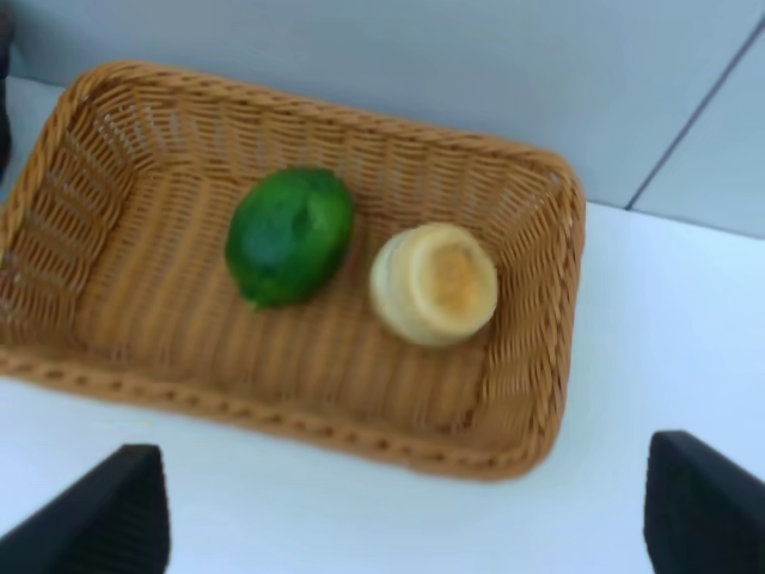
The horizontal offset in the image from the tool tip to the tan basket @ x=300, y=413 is 4.2 centimetres left.
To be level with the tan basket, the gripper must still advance 19.3 centimetres.
